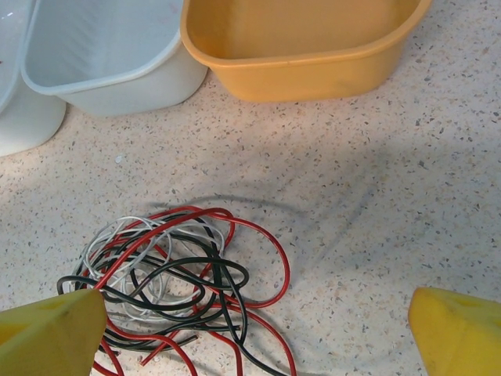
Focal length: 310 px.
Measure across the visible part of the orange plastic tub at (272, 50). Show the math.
Real span ≈ 13.8 cm
Edge pixels: (189, 50), (401, 50)
Span in pixels = 401 − 189 = 212 px
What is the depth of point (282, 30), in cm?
27.2
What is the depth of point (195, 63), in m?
0.25
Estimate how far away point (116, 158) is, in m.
0.29
